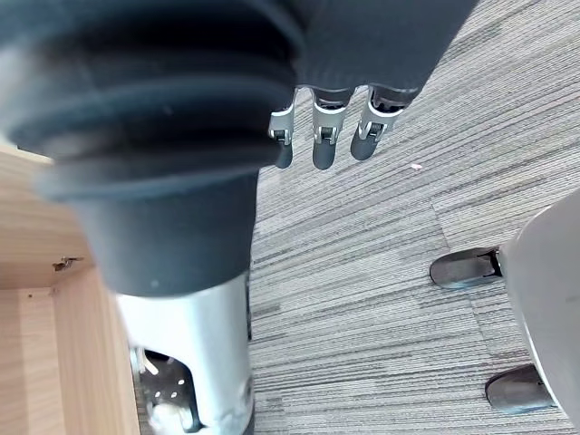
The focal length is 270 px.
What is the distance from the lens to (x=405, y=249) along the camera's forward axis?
599 millimetres

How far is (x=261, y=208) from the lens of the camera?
80.8 cm

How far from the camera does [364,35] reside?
0.065 meters

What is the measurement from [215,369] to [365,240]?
2.052 ft

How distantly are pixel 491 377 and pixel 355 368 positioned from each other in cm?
26.1

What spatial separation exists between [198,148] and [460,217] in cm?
63.2

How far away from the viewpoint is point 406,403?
0.572 metres

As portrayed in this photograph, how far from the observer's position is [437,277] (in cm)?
55.0

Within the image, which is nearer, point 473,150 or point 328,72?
point 328,72

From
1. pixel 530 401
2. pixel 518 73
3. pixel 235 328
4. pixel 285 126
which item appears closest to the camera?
pixel 235 328

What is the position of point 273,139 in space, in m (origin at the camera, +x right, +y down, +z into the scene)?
(-0.002, -0.020, 0.061)

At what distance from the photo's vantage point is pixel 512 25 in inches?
21.46

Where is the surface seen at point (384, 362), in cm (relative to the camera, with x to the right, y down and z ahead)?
(22.5, 29.9, 60.1)

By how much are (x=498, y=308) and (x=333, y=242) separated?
0.352 m

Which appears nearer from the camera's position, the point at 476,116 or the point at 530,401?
the point at 530,401

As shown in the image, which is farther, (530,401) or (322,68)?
(530,401)

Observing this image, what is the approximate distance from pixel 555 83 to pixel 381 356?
64.5 cm

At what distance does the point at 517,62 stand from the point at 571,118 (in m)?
0.153

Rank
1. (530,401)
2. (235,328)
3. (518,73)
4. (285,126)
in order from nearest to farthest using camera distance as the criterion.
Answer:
(235,328), (285,126), (530,401), (518,73)

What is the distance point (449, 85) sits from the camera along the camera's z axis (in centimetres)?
59.2

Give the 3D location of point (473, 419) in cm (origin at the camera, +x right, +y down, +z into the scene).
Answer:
(36.6, 36.8, 51.2)

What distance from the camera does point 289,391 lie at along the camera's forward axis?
0.707 metres

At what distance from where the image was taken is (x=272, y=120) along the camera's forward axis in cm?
14.1
